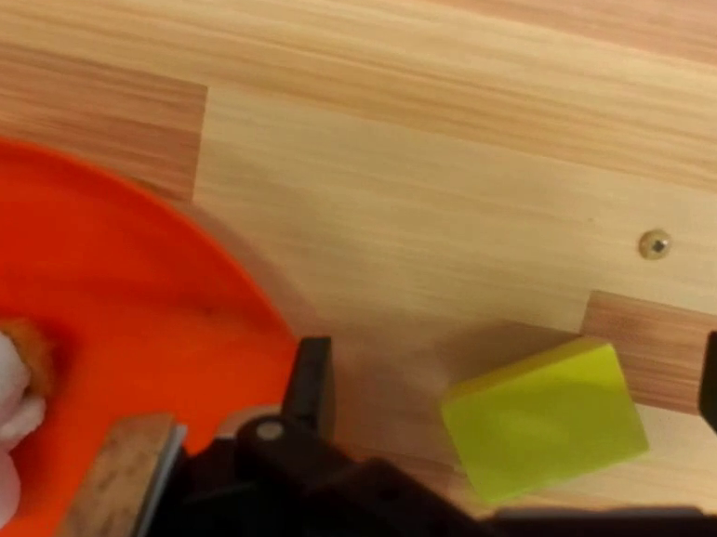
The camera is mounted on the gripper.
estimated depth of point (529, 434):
6.5 inches
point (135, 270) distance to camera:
7.4 inches
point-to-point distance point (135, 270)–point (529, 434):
4.4 inches
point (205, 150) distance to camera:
7.3 inches
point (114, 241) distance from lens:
7.3 inches
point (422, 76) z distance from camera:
6.9 inches
